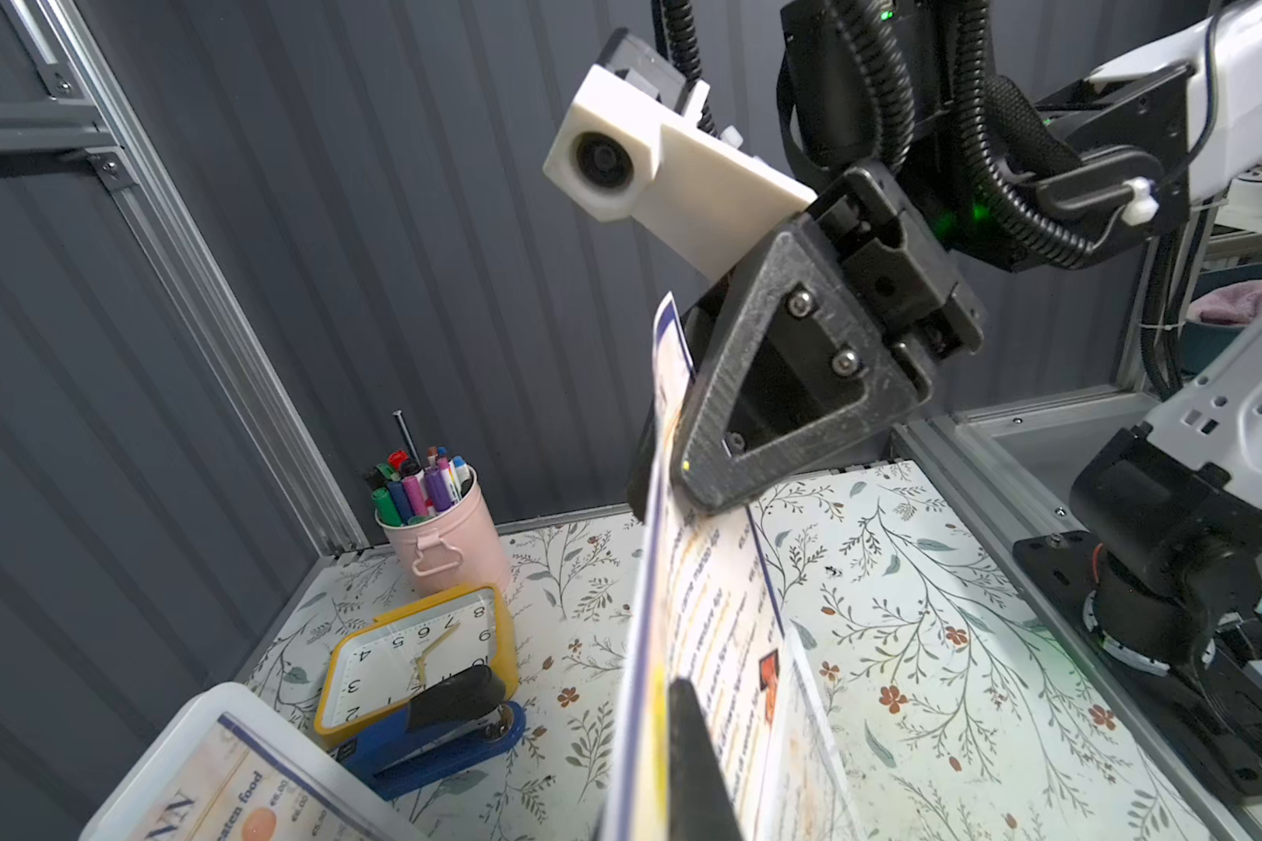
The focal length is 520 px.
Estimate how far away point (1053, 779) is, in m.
0.323
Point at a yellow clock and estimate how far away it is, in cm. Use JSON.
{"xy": [441, 635], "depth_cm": 45.7}
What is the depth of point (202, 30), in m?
0.448
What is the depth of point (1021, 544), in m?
0.463
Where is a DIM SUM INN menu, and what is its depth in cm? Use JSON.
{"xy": [706, 628], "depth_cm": 11.5}
